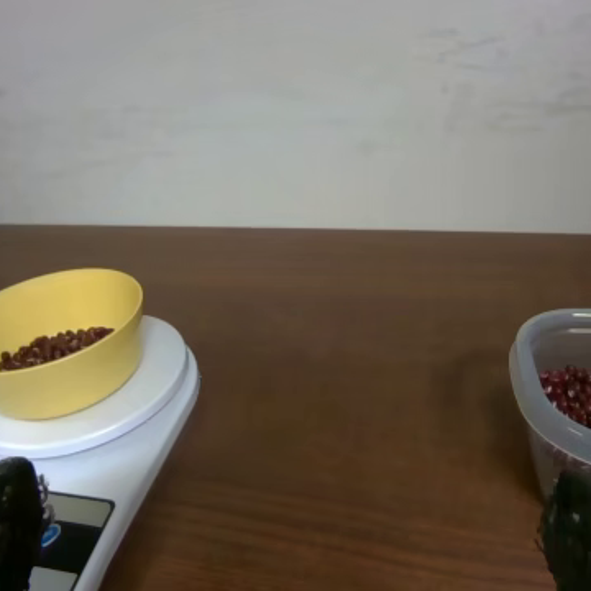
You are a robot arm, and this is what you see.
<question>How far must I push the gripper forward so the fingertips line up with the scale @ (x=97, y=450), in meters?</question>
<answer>It's 0.172 meters.</answer>
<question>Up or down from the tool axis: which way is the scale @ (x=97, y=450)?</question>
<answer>You'd move down.</answer>
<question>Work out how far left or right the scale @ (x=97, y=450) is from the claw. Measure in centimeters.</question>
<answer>Probably 11.9 centimeters to the left.</answer>
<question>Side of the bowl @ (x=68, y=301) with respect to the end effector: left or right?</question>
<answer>It's left for the bowl @ (x=68, y=301).</answer>
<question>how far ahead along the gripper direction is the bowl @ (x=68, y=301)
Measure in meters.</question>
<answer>About 0.273 meters, forward only.</answer>
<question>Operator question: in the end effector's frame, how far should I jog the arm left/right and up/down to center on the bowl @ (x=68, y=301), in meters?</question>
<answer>Go 0.168 meters to the left and 0.092 meters down.</answer>
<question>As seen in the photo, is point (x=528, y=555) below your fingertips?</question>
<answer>Yes.</answer>
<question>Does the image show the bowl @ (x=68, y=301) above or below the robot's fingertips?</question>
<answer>In the image, the bowl @ (x=68, y=301) is above the robot's fingertips.</answer>
